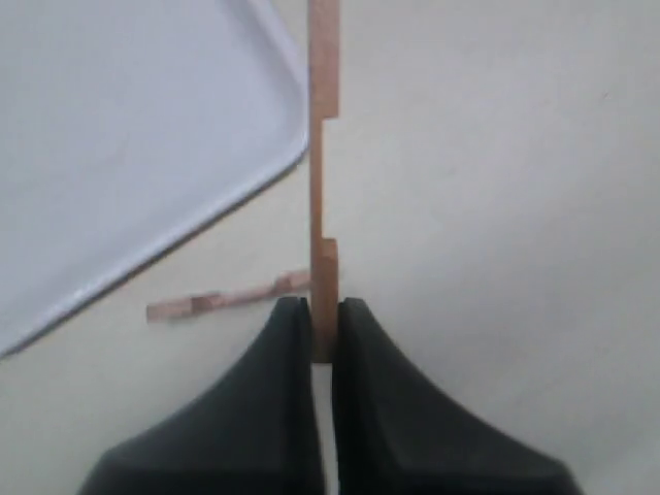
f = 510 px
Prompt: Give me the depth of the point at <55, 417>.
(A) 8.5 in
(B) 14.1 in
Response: (A) 8.5 in

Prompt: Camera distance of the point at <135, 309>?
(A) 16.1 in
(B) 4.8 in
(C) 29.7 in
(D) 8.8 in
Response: (D) 8.8 in

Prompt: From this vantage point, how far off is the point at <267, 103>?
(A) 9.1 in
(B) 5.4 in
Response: (A) 9.1 in

